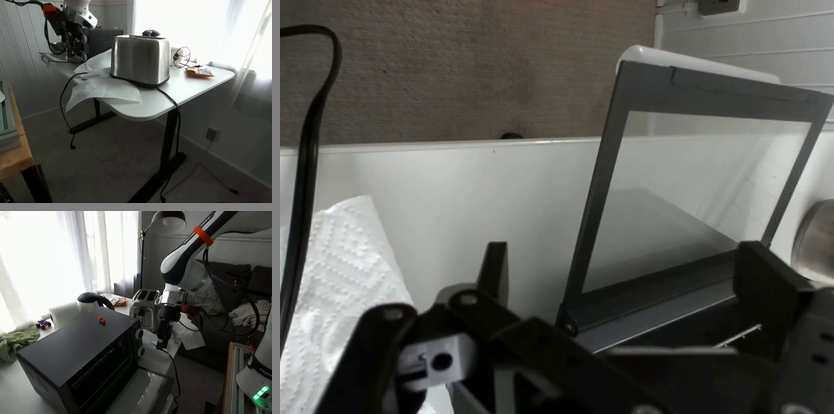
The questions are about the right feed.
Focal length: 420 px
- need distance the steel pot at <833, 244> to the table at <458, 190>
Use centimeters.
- It comes to 48.4 cm.
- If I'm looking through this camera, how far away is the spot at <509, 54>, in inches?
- It's about 42.0 in away.
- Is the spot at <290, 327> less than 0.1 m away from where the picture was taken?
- No
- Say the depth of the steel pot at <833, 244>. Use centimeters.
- 52.5 cm from the camera.
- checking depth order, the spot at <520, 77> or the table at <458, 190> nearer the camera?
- Looks like the table at <458, 190>.
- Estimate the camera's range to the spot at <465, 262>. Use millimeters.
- It's roughly 260 mm from the lens.
